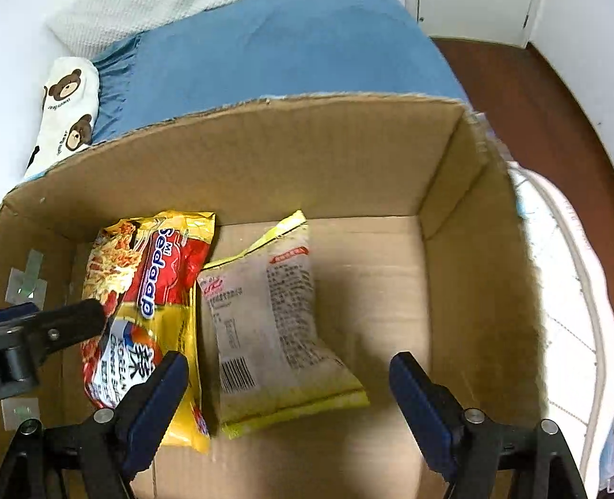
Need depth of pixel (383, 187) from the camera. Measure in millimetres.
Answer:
174
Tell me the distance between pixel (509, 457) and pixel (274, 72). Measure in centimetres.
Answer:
87.5
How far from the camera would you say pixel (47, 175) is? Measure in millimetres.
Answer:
137
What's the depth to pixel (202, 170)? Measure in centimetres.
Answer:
15.8
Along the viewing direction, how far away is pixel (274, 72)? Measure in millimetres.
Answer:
714
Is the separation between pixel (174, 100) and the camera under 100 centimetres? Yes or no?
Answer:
yes
